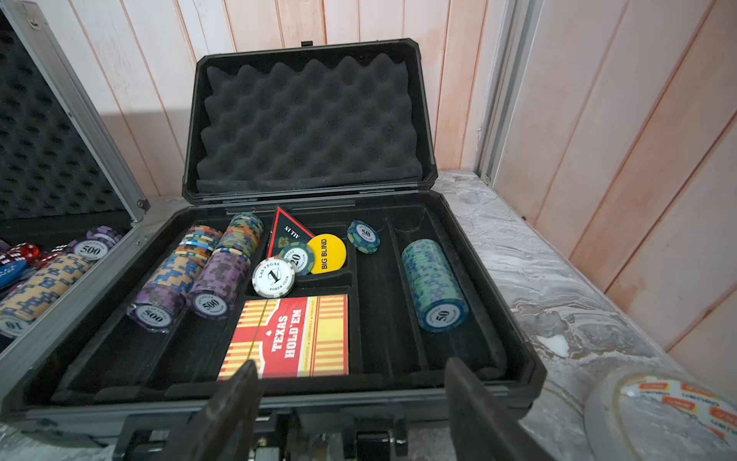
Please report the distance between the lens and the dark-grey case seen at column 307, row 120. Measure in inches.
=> 14.8 inches
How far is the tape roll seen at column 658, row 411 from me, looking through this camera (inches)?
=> 6.7 inches
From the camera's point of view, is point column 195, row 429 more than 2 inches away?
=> yes
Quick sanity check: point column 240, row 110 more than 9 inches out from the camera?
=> yes
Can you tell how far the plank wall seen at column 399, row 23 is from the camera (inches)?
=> 15.4 inches
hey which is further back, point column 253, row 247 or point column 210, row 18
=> point column 210, row 18
